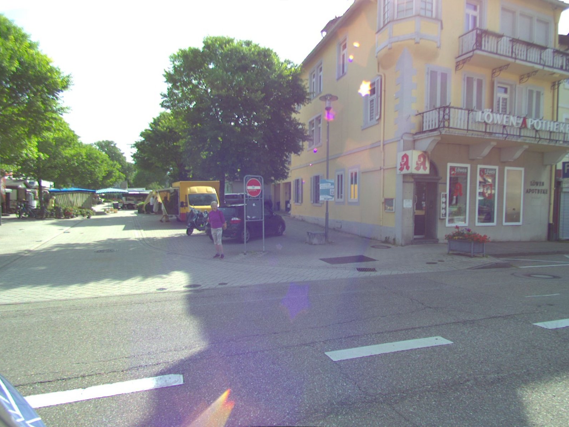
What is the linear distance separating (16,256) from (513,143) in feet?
61.1

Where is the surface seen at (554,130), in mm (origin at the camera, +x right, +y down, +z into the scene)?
(10775, -3230, 14084)

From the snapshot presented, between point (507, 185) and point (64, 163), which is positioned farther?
point (64, 163)

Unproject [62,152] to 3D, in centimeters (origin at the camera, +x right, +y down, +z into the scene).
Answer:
(-1783, -474, 2856)

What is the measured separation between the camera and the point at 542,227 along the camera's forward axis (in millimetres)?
16483

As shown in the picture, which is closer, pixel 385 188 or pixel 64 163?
pixel 385 188

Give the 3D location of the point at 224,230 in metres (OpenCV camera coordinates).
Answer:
(-1.89, 0.52, 11.16)

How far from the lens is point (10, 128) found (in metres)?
13.7

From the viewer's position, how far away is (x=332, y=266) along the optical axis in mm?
10278

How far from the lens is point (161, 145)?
30082mm

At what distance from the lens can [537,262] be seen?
11.4 meters

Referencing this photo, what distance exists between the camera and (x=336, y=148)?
743 inches

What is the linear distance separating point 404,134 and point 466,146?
3121 millimetres

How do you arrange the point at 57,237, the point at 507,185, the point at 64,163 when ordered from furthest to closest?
the point at 64,163, the point at 57,237, the point at 507,185

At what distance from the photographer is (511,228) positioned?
15620 mm

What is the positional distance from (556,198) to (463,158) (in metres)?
6.15

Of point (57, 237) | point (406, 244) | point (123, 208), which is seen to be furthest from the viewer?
point (123, 208)

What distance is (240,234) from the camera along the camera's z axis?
13797mm

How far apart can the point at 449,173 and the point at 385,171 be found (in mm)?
2497

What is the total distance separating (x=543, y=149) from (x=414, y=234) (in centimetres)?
719

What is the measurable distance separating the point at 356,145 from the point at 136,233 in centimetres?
1269

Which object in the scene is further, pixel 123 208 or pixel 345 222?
pixel 123 208

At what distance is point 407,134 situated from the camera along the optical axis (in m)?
13.3
